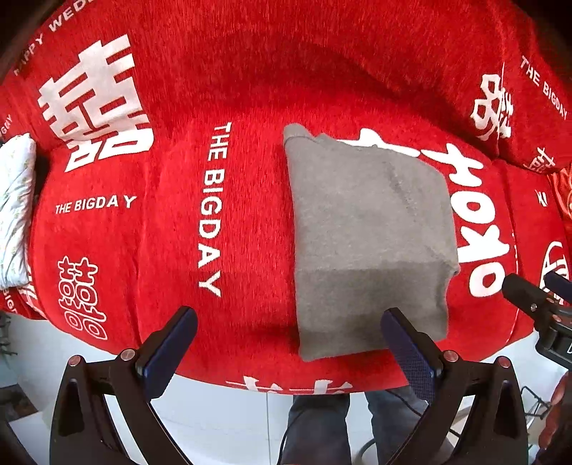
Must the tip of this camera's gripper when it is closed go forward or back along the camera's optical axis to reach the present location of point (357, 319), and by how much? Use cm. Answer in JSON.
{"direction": "forward", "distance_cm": 10.4}

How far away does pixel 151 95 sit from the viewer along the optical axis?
11.91 inches

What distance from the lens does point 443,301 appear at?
234 mm

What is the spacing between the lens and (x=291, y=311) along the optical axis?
0.909 feet

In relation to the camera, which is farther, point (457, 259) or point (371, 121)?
point (371, 121)

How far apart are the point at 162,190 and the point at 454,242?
47.7 centimetres

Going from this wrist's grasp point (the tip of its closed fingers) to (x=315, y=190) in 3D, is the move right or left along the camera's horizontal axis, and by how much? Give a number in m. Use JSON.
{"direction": "right", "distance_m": 0.033}

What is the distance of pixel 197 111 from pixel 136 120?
15.7 cm

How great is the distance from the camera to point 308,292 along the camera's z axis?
0.242m

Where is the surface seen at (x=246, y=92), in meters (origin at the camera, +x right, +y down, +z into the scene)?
(-0.074, -0.270, 0.323)

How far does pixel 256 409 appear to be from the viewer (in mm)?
709

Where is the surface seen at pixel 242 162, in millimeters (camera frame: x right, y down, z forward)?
(-72, -129, 332)

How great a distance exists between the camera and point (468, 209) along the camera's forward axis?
0.982 feet

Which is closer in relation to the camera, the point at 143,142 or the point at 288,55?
the point at 288,55

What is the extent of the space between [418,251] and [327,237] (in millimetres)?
122

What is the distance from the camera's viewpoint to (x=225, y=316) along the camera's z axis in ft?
0.929

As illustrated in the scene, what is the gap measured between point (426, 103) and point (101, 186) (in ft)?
2.261

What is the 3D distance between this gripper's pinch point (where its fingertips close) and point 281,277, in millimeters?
156

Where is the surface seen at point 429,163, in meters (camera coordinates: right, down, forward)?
(0.260, -0.147, 0.323)

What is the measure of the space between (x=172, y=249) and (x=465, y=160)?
587 millimetres

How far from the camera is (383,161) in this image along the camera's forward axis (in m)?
0.280

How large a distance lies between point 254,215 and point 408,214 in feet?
0.690

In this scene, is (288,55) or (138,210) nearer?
(288,55)

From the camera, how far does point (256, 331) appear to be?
279 millimetres

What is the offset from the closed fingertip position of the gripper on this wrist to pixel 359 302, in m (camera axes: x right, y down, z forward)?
(0.083, 0.033, 0.104)
